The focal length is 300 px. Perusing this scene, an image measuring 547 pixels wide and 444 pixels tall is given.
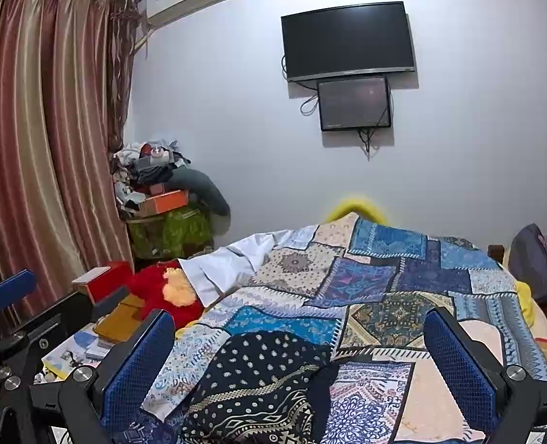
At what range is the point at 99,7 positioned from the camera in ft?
5.158

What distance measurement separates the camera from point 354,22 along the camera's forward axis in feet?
4.489

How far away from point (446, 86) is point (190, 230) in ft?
5.936

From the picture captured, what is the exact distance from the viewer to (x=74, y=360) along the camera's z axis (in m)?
0.718

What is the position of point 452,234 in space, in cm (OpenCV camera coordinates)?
(108.6, 7.8, 155.7)

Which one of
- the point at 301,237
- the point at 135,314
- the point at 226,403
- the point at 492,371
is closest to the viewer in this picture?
the point at 492,371

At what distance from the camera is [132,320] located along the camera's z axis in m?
0.818

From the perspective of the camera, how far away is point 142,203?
1.648 meters

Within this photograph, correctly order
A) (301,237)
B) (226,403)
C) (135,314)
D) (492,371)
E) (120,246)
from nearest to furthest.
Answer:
(492,371) < (226,403) < (135,314) < (301,237) < (120,246)

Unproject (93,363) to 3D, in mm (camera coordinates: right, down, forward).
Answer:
(-561, 427, 703)

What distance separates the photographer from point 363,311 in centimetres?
61.5

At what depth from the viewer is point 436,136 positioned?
4.742 ft

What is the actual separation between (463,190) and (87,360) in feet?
6.420

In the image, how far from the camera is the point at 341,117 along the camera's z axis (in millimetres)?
1557

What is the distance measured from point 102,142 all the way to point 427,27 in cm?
222.5

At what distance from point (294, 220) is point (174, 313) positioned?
50.15 inches

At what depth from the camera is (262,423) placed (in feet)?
1.138

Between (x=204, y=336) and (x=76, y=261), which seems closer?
(x=204, y=336)

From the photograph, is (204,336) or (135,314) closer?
(204,336)

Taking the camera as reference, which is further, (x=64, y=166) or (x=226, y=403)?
(x=64, y=166)

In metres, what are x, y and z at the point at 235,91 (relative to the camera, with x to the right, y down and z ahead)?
(-0.261, -0.866, 1.816)

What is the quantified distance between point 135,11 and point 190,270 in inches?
91.68

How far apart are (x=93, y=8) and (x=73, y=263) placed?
191.9cm
